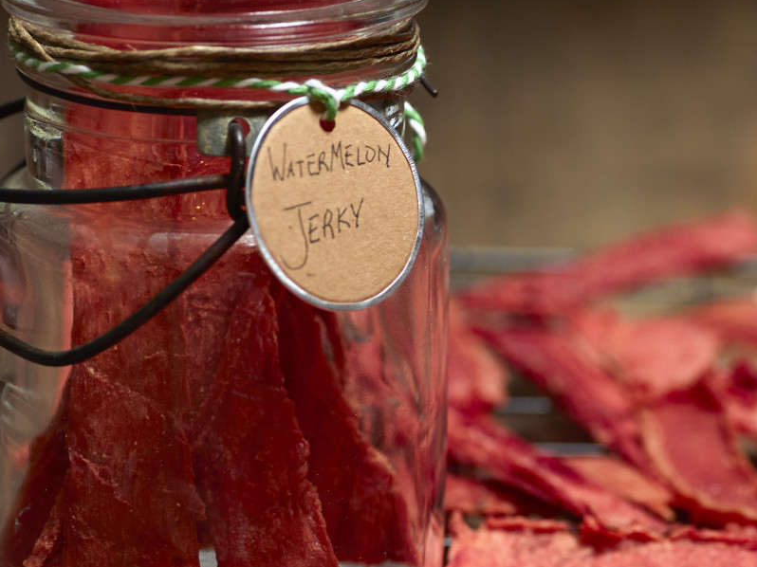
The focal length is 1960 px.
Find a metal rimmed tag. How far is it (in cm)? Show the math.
Location: (335, 204)
Endpoints: (301, 98), (367, 304)
Apparent span = sqrt((367 - 301)**2 + (304 - 98)**2) = 216 px
Real span ~ 4.0 cm
Depth = focal length * real span / apparent span = 1960 * 4.0 / 216 = 36.3 cm
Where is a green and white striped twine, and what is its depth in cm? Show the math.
Location: (258, 82)
Endpoints: (16, 60), (415, 108)
Apparent span = sqrt((415 - 16)**2 + (108 - 60)**2) = 402 px
Real span ~ 7.3 cm
Depth = focal length * real span / apparent span = 1960 * 7.3 / 402 = 35.6 cm
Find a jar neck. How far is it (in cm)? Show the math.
Location: (216, 9)
Endpoints: (6, 9), (424, 3)
Apparent span = sqrt((424 - 6)**2 + (9 - 3)**2) = 418 px
Real span ~ 7.6 cm
Depth = focal length * real span / apparent span = 1960 * 7.6 / 418 = 35.6 cm
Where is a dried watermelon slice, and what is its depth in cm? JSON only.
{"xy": [263, 484], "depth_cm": 36.8}
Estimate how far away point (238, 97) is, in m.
0.357
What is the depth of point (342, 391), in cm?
38.2
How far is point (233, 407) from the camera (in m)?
0.366
